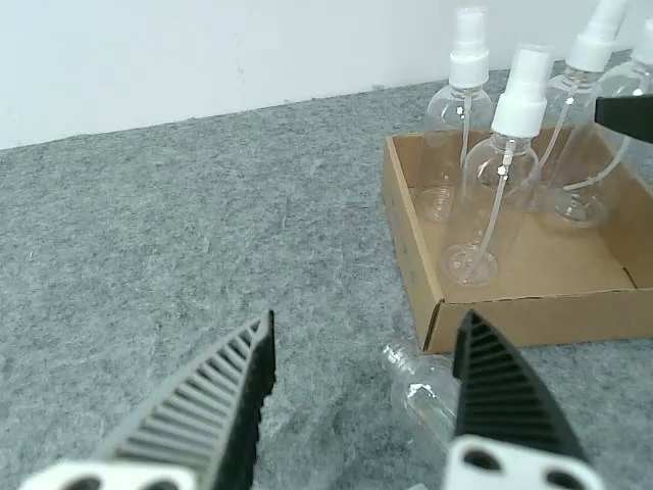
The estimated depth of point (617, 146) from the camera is 28.4 centimetres.
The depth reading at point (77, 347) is 27.7 centimetres.
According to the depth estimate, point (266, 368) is 11.5 centimetres from the camera.
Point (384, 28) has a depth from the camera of 45.1 centimetres.
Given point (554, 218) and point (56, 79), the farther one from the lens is point (56, 79).
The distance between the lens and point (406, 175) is 35.6 centimetres.
